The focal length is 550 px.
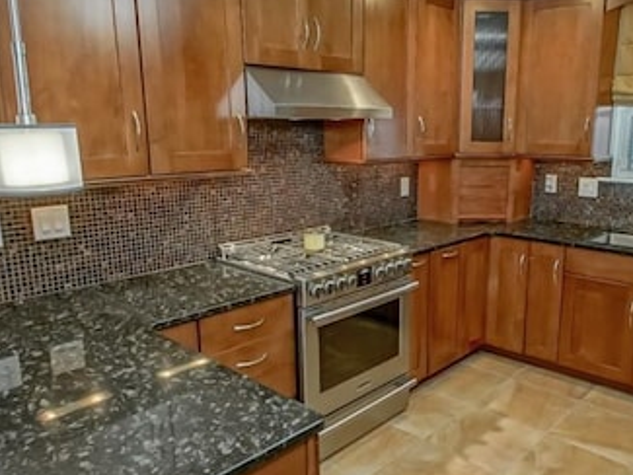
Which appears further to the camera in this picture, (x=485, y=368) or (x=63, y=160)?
(x=485, y=368)

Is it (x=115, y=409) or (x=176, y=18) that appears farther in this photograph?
(x=176, y=18)

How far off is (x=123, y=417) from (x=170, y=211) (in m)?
1.38

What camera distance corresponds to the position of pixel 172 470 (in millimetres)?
1076

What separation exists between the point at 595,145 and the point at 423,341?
1533 mm

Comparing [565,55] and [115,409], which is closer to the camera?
[115,409]

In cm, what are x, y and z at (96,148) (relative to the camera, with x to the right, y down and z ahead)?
(-75, -31, 206)

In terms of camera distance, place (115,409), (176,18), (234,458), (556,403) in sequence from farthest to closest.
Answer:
(556,403) > (176,18) > (115,409) > (234,458)

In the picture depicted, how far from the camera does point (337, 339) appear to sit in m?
2.49

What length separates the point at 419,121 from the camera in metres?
3.11

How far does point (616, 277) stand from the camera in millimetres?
2736

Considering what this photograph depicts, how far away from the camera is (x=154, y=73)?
2134 mm

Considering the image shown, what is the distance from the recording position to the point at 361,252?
264 centimetres

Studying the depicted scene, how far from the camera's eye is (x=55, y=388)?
1.46 meters

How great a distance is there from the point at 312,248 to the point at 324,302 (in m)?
0.41

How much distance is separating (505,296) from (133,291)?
212 cm

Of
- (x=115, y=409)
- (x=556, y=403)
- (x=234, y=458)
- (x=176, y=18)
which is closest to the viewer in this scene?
(x=234, y=458)

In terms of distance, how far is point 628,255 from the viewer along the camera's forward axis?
8.73 feet

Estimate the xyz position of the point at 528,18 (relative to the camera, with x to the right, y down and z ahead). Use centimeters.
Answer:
(130, -134, 313)

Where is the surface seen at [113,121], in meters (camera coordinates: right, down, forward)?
(-0.70, -0.42, 2.08)

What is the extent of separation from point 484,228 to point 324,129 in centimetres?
117

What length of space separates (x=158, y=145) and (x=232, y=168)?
1.07 feet

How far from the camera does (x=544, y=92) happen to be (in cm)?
313
